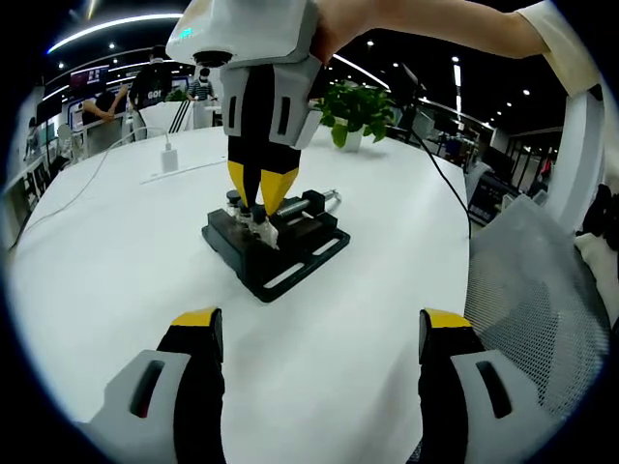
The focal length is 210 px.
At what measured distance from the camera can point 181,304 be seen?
147 millimetres

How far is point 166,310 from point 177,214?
0.169 metres

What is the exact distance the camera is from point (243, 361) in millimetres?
123

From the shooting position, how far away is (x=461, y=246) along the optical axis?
32.4cm

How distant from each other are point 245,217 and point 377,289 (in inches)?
6.25

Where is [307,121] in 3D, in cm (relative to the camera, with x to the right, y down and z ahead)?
(-0.6, -6.7, 11.9)

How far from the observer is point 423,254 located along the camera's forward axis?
27.8 cm

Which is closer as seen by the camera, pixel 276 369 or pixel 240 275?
pixel 276 369

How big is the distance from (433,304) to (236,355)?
0.211m

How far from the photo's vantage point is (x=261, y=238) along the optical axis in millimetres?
187

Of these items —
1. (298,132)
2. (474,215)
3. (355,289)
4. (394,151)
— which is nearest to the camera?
(298,132)

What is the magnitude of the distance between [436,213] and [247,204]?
43.1 cm

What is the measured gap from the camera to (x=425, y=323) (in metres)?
0.092

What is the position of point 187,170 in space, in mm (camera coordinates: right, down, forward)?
(-299, -129, 393)

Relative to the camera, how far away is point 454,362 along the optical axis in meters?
0.051

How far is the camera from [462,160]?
370.0 centimetres

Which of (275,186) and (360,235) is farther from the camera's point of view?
(360,235)
